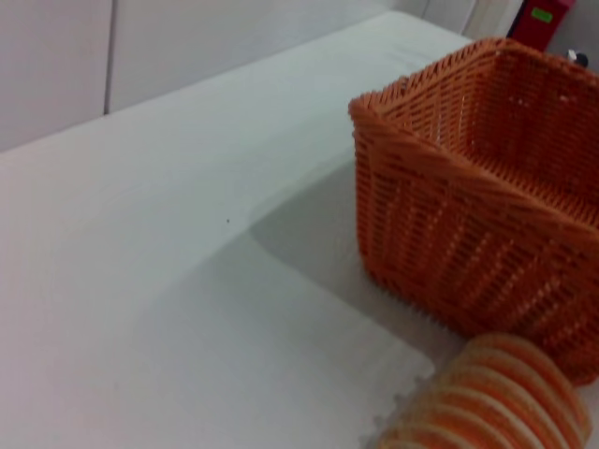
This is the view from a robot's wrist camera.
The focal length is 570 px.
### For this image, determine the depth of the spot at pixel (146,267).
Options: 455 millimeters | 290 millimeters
290 millimeters

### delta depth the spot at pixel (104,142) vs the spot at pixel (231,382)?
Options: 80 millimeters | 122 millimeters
122 millimeters

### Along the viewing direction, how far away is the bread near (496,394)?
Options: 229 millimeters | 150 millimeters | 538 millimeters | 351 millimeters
229 millimeters

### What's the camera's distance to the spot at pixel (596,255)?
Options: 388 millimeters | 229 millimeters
229 millimeters

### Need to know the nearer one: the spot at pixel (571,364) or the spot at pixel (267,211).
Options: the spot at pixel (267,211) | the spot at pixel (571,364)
the spot at pixel (571,364)

